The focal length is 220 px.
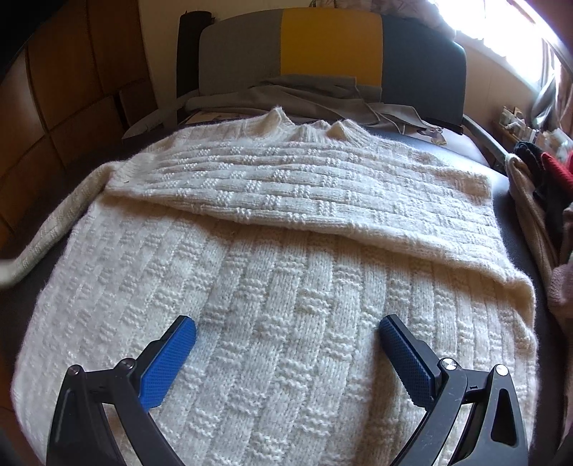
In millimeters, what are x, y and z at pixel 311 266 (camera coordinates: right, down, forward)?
(15, 10, 128)

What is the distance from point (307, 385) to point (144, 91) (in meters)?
1.501

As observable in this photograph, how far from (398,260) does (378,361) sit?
6.5 cm

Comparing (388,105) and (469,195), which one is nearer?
(469,195)

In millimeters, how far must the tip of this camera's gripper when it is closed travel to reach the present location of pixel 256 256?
38

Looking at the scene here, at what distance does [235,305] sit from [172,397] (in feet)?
0.216

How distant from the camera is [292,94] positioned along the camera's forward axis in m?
0.572

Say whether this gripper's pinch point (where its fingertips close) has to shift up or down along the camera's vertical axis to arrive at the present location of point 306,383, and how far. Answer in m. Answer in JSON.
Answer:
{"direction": "down", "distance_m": 0.029}

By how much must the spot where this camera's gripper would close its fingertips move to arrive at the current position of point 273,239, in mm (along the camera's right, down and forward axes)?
(-9, -43, 12)

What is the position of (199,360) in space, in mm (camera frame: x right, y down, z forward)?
(-46, 59, 101)

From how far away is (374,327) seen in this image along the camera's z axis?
0.349 feet

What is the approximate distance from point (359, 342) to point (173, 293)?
111 millimetres

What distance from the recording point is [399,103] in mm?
593

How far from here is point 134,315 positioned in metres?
0.111

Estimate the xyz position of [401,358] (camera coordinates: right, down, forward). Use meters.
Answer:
(0.053, 0.049, 0.080)

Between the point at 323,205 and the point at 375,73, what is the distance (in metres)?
0.789

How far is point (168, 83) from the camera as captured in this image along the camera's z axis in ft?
2.902

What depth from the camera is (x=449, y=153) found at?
0.878 feet

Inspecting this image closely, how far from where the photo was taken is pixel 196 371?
96mm

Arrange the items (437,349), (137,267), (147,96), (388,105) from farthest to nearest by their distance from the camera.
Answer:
1. (147,96)
2. (388,105)
3. (137,267)
4. (437,349)

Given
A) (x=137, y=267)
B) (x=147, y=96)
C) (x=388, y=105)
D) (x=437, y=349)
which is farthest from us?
(x=147, y=96)

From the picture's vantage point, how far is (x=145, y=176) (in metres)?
0.196

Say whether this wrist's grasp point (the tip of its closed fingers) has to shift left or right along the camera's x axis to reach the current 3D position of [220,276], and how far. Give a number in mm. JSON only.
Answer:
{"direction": "left", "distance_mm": 41}

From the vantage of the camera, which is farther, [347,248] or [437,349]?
[347,248]

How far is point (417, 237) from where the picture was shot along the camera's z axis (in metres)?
0.126

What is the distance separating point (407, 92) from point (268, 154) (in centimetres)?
76.4

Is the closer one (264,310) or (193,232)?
(264,310)
